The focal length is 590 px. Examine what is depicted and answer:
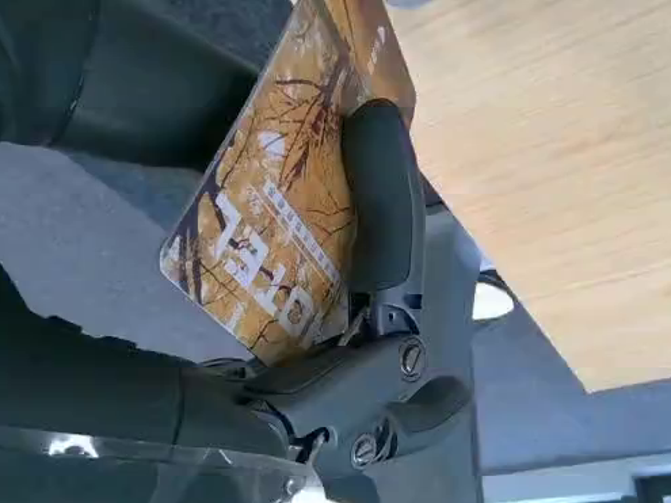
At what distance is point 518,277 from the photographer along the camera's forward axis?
0.381 m

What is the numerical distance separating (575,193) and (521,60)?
0.096 metres

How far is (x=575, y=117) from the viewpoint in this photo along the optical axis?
0.265m

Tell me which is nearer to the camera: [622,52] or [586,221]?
[622,52]

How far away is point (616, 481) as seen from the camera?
3205 millimetres

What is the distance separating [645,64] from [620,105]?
2.3cm

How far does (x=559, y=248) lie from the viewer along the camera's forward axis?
0.351 metres

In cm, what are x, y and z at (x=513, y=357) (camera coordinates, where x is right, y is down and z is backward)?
(67.3, 39.9, -218.7)

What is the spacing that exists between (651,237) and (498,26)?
0.587 ft

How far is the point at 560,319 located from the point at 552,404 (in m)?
2.334

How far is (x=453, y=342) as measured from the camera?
4.517ft

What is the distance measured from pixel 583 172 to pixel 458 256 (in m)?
1.207

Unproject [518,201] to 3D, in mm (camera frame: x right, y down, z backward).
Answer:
(101, -28, -318)

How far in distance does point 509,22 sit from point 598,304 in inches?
9.57

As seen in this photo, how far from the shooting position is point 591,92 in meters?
0.253

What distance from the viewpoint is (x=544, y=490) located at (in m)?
3.367

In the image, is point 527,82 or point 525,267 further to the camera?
point 525,267

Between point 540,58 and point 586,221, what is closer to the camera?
point 540,58

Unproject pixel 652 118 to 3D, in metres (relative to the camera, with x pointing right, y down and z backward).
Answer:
(0.147, -0.061, -0.261)

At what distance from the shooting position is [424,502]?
1115 mm

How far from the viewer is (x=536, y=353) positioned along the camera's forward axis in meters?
2.151
